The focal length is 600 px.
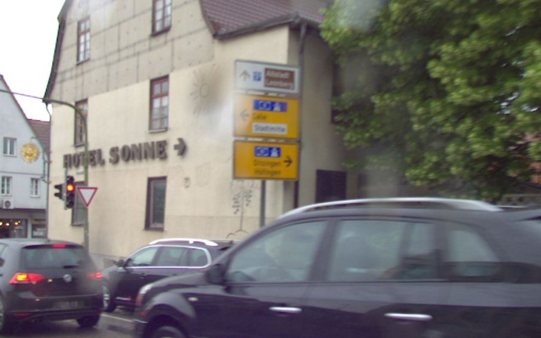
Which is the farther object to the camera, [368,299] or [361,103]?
[361,103]

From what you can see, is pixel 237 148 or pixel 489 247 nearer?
pixel 489 247

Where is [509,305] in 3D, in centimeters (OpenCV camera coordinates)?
(123, 70, 336)

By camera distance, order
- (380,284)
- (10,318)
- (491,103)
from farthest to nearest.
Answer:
(491,103) → (10,318) → (380,284)

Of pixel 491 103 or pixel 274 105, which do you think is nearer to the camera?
pixel 491 103

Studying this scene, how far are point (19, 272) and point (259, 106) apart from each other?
7.44 meters

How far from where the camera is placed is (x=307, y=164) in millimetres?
16789

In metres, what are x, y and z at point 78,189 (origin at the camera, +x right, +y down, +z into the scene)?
(-6.65, 0.66, 20.05)

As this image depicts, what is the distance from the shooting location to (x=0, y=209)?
122 ft

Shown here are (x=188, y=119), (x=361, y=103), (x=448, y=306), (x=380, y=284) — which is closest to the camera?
(x=448, y=306)

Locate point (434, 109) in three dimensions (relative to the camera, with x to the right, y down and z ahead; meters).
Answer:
(3.03, -1.06, 12.38)

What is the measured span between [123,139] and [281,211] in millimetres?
16087

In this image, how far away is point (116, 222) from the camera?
1986 centimetres

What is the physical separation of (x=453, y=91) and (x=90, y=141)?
43.9ft

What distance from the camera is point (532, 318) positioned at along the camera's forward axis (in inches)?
128

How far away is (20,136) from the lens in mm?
39446

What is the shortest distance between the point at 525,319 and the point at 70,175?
60.2 ft

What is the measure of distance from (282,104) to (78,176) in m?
10.8

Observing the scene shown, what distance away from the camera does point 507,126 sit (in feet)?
36.0

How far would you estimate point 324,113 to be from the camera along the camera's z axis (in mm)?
15918

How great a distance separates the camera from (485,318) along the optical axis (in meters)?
3.42

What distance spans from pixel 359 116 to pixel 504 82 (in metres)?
3.87

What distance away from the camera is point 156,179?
1859 centimetres
